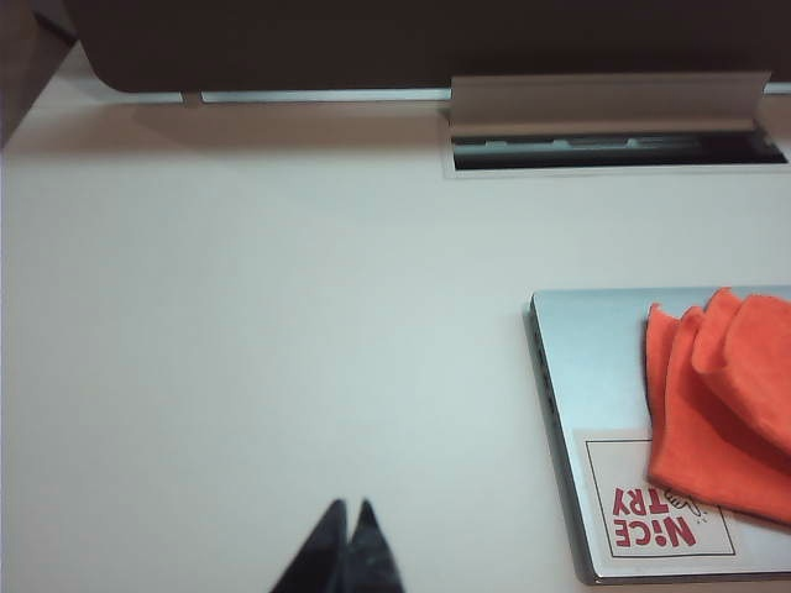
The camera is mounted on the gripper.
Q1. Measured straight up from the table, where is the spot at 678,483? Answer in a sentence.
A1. It's 1.2 inches up.

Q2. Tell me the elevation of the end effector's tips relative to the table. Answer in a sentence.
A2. The tips are 11.3 inches up.

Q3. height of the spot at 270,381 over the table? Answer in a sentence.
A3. Its height is 0.0 inches.

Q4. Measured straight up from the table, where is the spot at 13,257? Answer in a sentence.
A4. It's 0.0 inches up.

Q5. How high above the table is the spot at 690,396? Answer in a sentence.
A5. It's 1.5 inches up.

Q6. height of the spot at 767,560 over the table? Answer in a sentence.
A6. Its height is 0.8 inches.

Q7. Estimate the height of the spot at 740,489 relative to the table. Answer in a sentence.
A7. It's 1.2 inches up.

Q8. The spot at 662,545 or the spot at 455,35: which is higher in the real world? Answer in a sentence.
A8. It's the spot at 455,35.

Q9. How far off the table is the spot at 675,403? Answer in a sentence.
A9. Its height is 1.5 inches.

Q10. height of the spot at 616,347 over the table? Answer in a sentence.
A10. It's 0.8 inches up.

